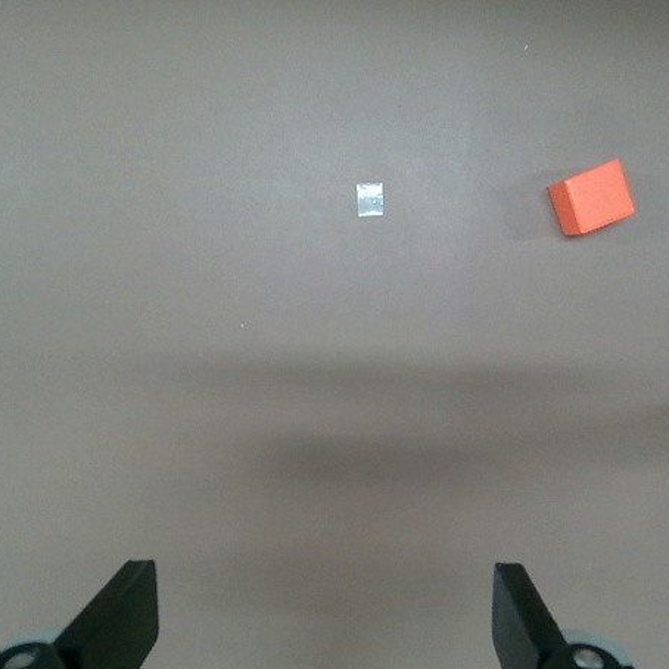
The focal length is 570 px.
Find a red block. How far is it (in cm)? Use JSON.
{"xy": [591, 199], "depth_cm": 49.4}
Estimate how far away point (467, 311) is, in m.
0.55
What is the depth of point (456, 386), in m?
0.56
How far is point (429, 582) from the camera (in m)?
0.60
